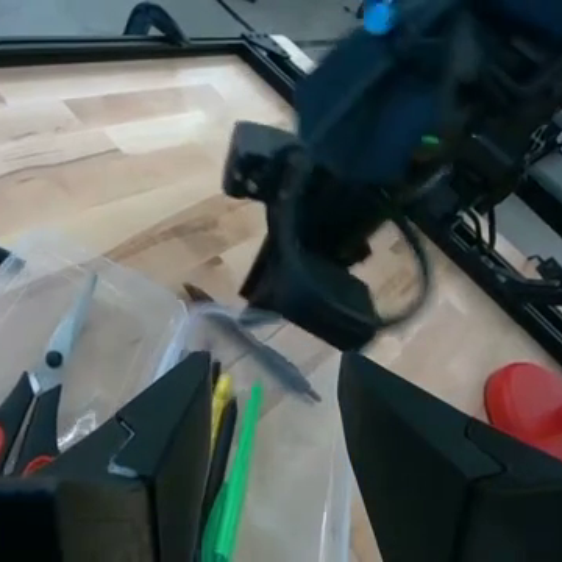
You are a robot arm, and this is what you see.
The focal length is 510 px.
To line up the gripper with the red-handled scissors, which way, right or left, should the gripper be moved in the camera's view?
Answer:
left
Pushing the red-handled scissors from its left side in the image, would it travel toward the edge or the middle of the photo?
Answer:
the middle
